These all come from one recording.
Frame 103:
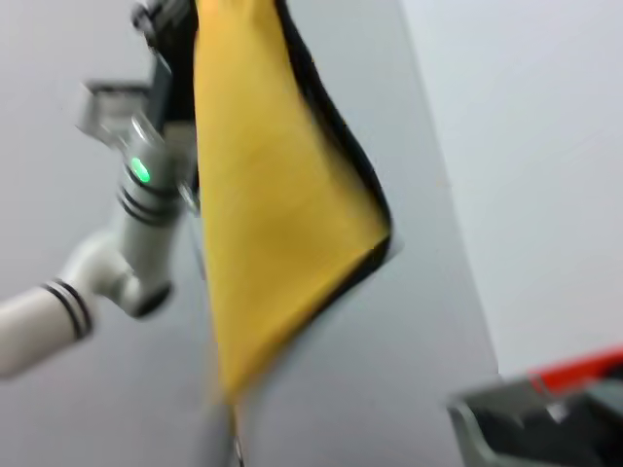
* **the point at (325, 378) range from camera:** 80.2 cm
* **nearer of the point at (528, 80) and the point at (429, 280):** the point at (528, 80)
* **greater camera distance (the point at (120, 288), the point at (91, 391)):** the point at (91, 391)
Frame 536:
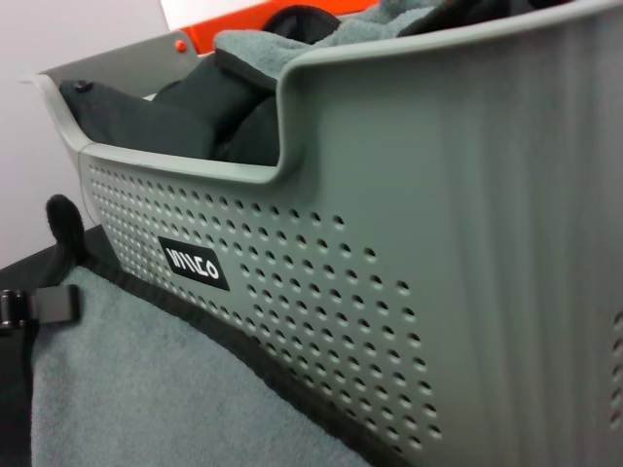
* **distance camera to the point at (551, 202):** 14.6 cm
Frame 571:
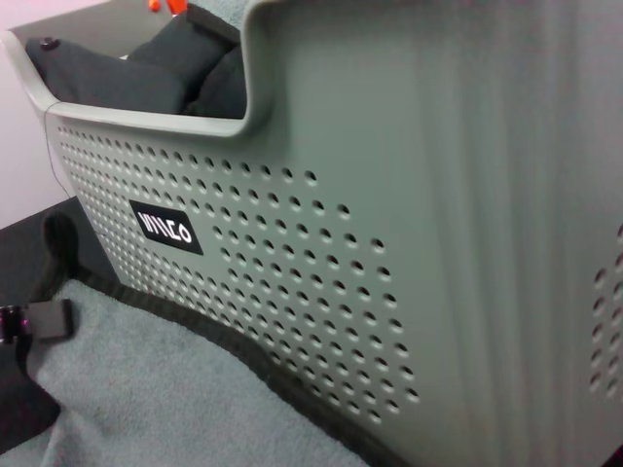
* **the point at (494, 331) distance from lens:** 16.6 cm
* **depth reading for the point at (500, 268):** 15.4 cm
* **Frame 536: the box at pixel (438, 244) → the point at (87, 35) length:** 61.2 cm
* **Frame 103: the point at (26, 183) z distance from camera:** 72.5 cm
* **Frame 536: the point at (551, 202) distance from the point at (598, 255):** 2.4 cm
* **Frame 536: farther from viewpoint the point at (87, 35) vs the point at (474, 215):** the point at (87, 35)
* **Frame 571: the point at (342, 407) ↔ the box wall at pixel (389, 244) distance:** 9.5 cm
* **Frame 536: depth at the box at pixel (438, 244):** 16.1 cm
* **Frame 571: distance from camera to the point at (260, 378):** 26.2 cm
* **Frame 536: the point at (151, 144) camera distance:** 28.2 cm
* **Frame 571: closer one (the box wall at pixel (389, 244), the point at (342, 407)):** the box wall at pixel (389, 244)
